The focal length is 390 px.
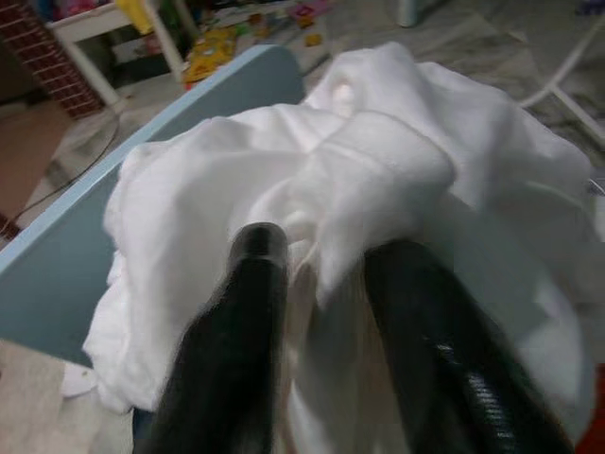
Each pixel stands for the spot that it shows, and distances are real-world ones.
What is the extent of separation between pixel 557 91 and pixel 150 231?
4.523 feet

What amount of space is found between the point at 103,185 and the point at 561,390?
0.309 metres

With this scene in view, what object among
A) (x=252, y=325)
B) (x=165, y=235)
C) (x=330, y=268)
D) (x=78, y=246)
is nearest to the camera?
(x=252, y=325)

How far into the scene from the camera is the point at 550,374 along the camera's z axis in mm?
99

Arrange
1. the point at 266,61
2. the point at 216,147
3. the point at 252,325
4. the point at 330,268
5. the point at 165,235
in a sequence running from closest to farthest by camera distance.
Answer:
the point at 252,325, the point at 330,268, the point at 165,235, the point at 216,147, the point at 266,61

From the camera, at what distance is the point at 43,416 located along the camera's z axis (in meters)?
0.935

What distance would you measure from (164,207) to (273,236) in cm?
6.0

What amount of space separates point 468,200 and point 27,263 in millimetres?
303

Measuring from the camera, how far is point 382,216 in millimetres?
78

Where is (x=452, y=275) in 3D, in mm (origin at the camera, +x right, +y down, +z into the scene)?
(27, 9, 72)

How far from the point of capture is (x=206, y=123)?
0.571 ft

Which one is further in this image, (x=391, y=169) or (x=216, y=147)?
(x=216, y=147)

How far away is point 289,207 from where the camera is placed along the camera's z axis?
4.39 inches

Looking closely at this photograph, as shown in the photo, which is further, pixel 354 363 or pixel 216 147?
pixel 216 147

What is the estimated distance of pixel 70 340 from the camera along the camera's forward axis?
305mm

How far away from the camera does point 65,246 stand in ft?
0.947

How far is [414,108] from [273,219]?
0.050 meters

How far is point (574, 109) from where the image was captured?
1109 millimetres

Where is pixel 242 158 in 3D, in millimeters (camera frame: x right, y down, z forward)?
(-23, -24, 138)

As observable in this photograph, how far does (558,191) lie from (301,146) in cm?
9.3

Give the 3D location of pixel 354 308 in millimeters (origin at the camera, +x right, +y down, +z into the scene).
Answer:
(11, 18, 84)

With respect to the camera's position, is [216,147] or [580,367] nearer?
[580,367]

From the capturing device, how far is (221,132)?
0.529 ft
